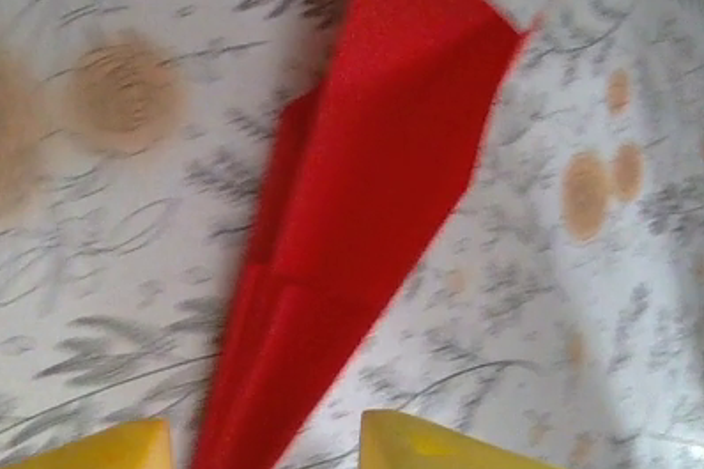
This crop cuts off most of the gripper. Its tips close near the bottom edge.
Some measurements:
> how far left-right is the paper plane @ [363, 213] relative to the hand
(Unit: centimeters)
That's 2.9 cm right.
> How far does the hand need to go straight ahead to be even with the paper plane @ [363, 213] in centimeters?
10.3 cm from the fingertips.
